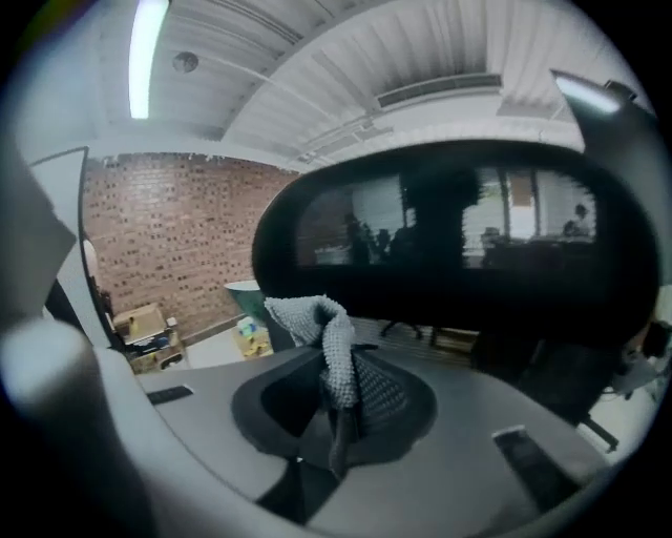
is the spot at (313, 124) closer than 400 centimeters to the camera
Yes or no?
Yes
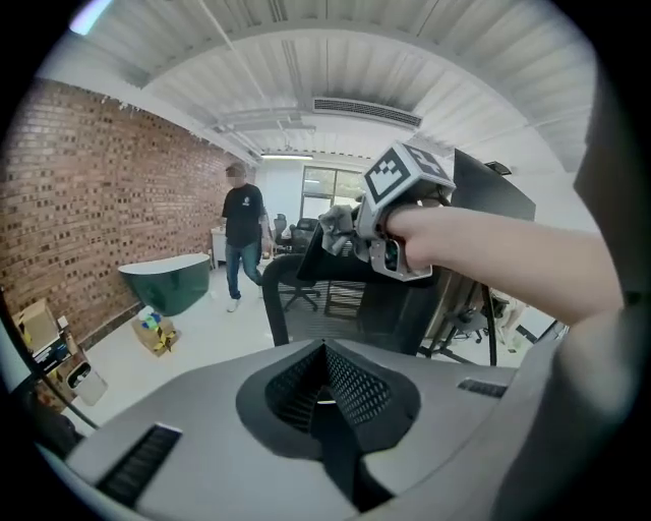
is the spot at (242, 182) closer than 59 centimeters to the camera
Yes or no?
No
